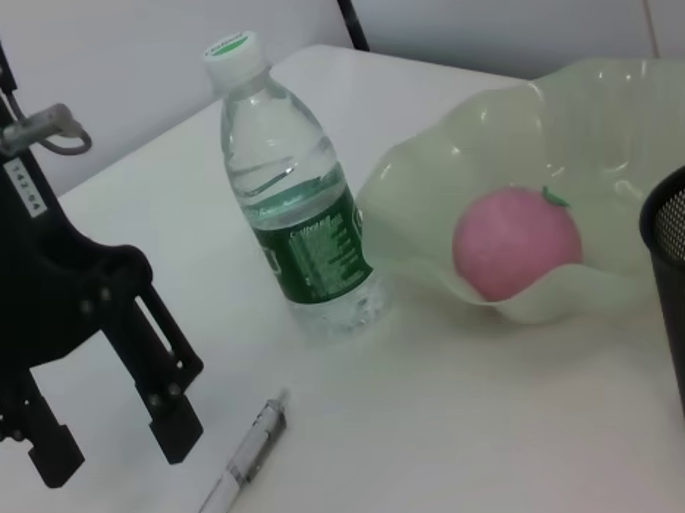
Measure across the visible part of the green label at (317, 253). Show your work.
Actual size ≈ 5.2 cm
Endpoints: (274, 273), (360, 234)
Apparent size = sqrt((360 - 274)^2 + (273 - 234)^2) = 94 px
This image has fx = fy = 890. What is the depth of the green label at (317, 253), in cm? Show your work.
Depth = focal length * actual size / apparent size = 890 * 5.2 / 94 = 49.2 cm
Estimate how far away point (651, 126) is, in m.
0.506
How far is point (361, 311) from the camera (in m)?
0.506
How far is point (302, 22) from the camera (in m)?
0.935
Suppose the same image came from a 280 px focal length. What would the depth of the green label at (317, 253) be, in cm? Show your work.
Depth = focal length * actual size / apparent size = 280 * 5.2 / 94 = 15.5 cm
